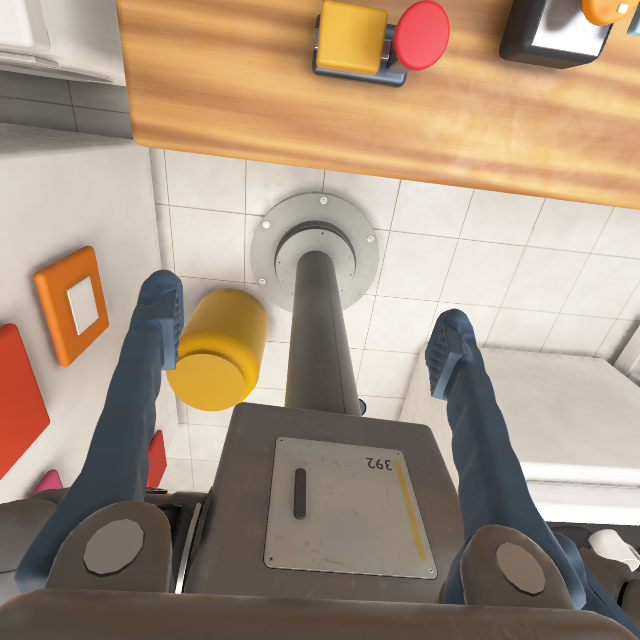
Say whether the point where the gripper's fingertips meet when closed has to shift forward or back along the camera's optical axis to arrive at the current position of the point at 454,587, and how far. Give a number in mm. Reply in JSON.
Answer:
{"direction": "back", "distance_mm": 103}

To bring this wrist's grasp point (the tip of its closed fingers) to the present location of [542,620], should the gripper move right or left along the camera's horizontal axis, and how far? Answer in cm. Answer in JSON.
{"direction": "right", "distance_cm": 3.8}

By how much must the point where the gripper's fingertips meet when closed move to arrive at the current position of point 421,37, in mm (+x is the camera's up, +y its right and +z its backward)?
(266, 100, -149)

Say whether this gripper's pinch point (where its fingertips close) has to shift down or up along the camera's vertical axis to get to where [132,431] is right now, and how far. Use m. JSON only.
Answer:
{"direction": "down", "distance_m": 0.029}

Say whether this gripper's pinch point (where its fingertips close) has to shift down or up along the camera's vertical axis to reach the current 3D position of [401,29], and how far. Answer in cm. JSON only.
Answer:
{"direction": "up", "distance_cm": 27.1}

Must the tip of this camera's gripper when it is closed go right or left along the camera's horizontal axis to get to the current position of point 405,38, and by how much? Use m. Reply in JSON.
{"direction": "right", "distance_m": 0.085}

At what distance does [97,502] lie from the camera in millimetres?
69

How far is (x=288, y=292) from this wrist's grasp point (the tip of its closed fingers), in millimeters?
1248

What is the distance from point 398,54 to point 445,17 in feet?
0.160

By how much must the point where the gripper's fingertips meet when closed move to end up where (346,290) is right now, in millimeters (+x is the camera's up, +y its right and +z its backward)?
(129, 121, -1342)

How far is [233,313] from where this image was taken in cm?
135.3

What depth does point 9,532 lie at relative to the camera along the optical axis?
25.3 centimetres

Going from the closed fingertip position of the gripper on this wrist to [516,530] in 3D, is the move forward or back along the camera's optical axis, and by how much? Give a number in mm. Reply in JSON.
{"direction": "back", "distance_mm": 101}

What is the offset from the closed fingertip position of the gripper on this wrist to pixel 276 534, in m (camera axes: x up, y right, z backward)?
(-0.224, -0.041, -0.181)

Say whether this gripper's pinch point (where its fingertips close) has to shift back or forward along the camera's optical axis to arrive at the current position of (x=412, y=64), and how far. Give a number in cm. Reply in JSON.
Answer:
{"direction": "forward", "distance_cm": 16.0}

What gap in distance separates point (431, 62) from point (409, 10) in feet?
0.153

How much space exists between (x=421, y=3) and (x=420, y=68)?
0.159 ft

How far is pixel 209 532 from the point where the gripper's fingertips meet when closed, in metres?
0.297

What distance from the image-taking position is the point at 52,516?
65mm

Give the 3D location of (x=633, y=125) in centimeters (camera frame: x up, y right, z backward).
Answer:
(27.3, 44.0, -48.4)
